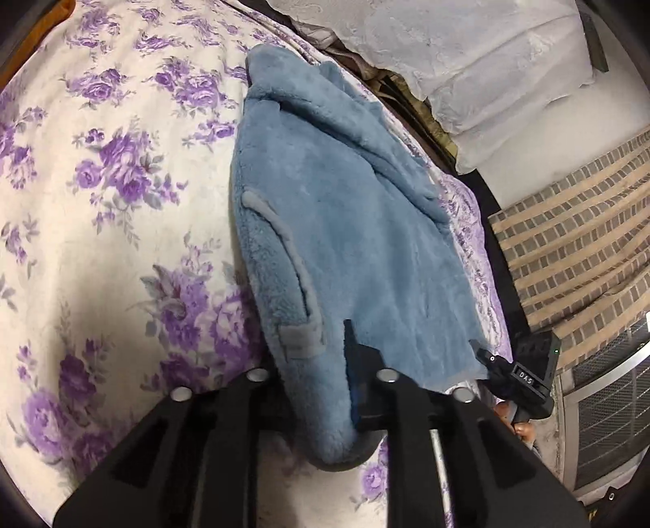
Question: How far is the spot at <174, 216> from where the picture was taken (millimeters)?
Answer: 96 mm or so.

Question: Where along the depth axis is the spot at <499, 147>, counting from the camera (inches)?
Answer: Estimated at 29.9 in.

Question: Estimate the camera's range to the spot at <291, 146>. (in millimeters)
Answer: That's 158 mm.

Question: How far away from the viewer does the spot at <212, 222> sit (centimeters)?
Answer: Estimated at 10.8 cm.

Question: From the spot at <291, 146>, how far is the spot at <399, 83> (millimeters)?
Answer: 634 mm or so.

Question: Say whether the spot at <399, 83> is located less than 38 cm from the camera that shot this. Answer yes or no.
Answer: no

